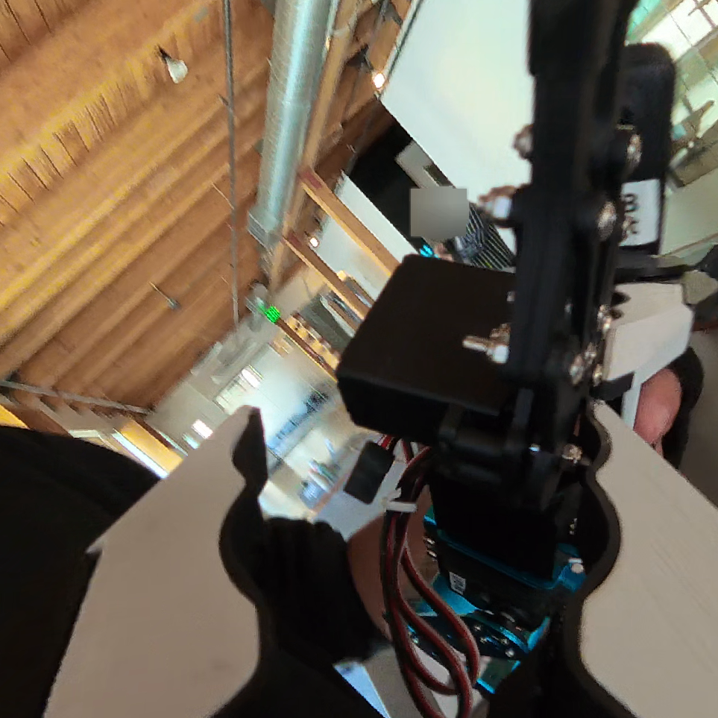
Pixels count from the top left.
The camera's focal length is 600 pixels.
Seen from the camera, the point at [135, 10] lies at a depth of 3.7 meters.
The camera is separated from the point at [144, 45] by 3.7 meters.
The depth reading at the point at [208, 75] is 5.0 meters.
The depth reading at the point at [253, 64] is 5.1 meters.
